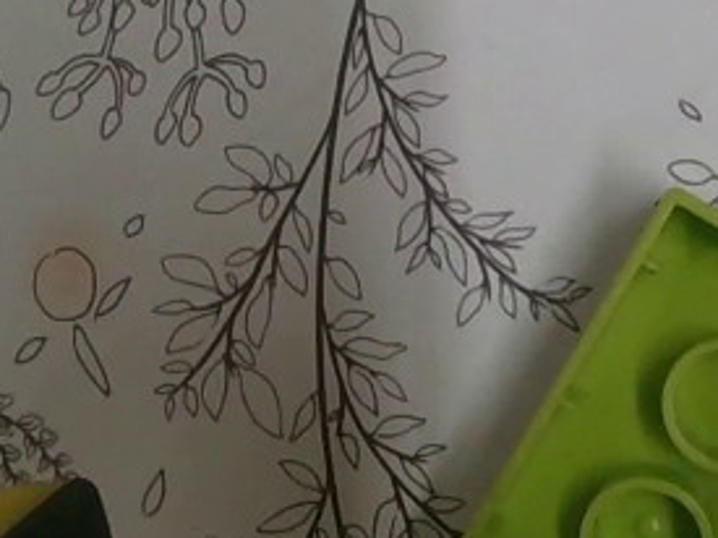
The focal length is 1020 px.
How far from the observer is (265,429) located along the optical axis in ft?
0.41

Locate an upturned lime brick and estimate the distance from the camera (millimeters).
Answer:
(664,531), 102 millimeters

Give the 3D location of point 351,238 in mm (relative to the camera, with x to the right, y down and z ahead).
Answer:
(-1, -4, 121)

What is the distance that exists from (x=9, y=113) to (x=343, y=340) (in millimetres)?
52

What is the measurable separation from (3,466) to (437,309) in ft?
0.19

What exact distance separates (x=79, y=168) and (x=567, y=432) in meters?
0.07

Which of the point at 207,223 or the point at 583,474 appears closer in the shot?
the point at 583,474

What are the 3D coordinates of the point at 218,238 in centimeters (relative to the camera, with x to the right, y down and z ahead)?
(-1.7, -0.4, 12.6)

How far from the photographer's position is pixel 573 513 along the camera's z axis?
0.10 m

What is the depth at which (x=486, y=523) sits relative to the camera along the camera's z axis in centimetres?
10.6

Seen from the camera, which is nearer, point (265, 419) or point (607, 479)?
point (607, 479)

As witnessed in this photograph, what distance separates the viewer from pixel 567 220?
11.2 centimetres

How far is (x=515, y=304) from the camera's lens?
11.5cm

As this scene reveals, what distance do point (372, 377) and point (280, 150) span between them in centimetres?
2.9

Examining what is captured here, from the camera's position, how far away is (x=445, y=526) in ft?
0.39

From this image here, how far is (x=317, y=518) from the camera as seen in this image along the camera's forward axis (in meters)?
0.12

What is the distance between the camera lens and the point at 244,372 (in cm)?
12.6

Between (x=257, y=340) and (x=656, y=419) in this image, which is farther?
(x=257, y=340)
